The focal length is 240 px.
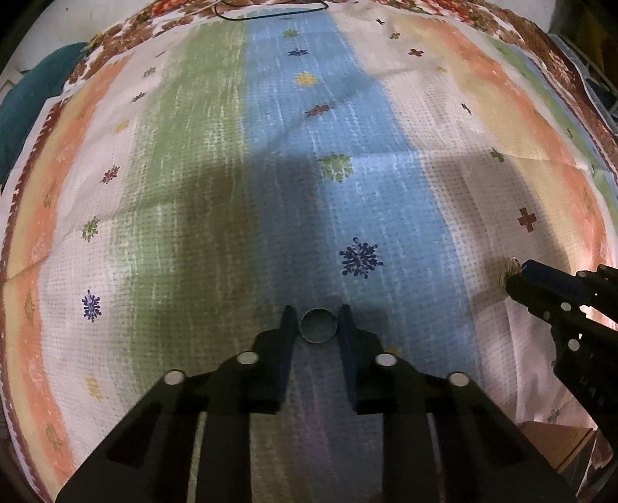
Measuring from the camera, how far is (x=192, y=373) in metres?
0.108

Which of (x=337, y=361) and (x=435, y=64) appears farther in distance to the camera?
(x=435, y=64)

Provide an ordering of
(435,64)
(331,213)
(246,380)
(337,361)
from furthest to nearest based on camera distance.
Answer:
(435,64)
(331,213)
(337,361)
(246,380)

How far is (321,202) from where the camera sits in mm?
139

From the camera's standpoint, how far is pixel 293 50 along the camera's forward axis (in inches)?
7.81

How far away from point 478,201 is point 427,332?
0.319ft

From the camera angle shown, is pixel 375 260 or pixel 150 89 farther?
pixel 150 89

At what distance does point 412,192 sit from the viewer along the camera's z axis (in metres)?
0.139

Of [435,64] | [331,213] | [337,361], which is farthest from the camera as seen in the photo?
[435,64]

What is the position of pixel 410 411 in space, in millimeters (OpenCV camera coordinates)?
(28, 44, 53)

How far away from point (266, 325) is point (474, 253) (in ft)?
0.424

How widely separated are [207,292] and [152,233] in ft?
0.190

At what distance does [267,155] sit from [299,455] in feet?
0.587

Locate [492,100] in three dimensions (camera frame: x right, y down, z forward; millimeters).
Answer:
(207, -174, 178)

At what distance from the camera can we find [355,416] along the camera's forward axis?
102mm

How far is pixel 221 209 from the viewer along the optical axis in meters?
0.139

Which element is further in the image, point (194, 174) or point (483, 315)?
point (194, 174)

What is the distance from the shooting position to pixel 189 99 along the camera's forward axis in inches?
6.91

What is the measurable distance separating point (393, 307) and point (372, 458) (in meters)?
0.087

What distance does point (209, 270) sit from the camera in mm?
128

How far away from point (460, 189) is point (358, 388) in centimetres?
14.1

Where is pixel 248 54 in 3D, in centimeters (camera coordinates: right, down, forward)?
(-6.9, -21.7, 19.8)

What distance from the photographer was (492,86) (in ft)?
0.635
